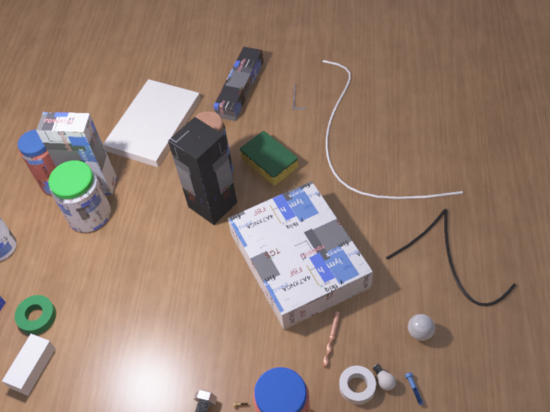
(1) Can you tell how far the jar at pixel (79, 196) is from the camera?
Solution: 121 centimeters.
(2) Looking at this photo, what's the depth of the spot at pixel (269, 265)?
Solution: The spot at pixel (269, 265) sits about 117 centimeters away.
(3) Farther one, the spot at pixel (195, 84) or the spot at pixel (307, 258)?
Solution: Probably the spot at pixel (195, 84).
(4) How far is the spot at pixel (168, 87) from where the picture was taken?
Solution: Somewhere near 147 centimeters.
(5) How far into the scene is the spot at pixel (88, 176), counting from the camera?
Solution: Its depth is about 122 centimeters.
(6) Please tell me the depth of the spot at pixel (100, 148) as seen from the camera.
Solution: Depth: 127 centimeters.
